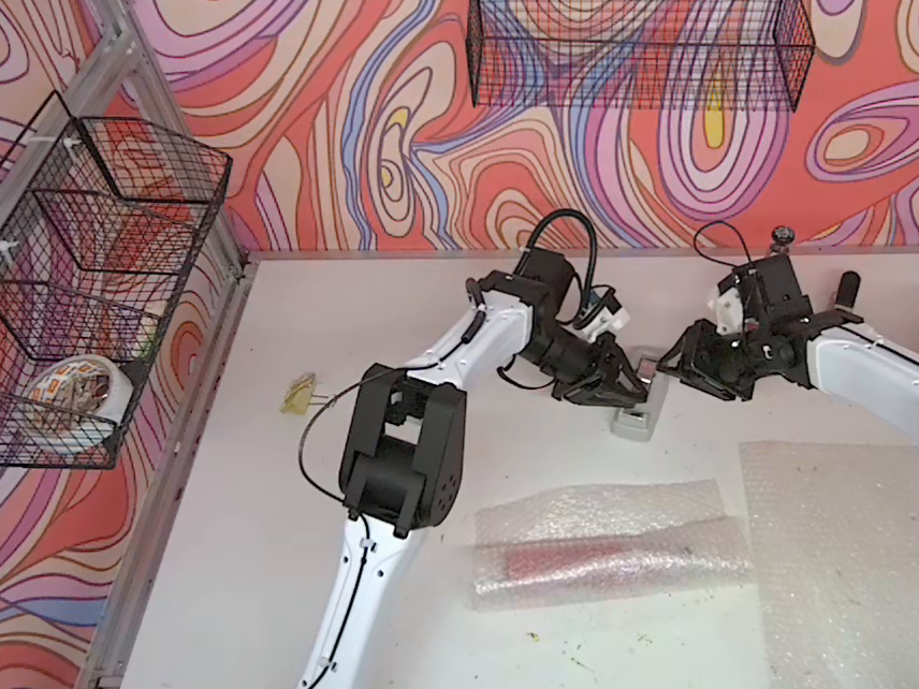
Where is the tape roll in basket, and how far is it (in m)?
(73, 383), 0.736 m
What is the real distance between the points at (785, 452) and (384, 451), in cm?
53.9
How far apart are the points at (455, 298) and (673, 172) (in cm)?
47.1
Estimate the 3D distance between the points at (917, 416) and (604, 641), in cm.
43.7
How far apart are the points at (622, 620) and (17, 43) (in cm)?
87.2
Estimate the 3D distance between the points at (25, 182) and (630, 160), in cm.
73.1
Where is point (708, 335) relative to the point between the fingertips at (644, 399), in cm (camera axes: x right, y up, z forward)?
6.6, 8.2, -8.7
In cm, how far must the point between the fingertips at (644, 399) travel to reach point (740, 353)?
16.9
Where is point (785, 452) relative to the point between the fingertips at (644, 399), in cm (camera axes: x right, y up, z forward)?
17.9, -6.7, 0.5
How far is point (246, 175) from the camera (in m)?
1.15
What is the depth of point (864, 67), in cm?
103.6
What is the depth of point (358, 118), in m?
1.08
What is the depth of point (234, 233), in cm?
121.3
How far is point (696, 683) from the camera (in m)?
0.83
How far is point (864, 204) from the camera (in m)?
1.21
